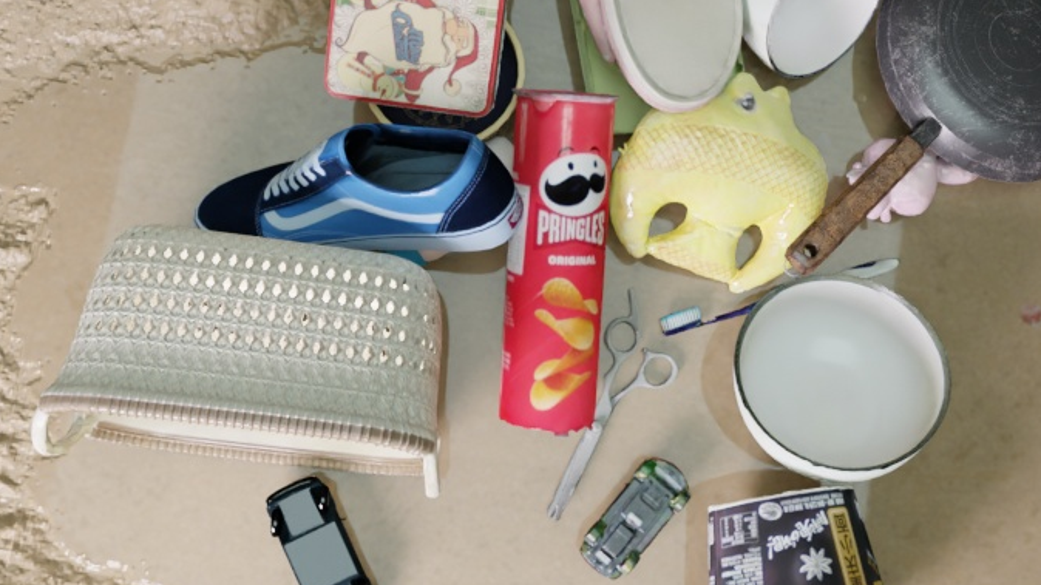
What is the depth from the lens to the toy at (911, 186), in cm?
106.8
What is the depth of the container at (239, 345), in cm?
91.5
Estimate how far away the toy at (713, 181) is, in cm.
102.2
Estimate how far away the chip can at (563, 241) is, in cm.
97.7
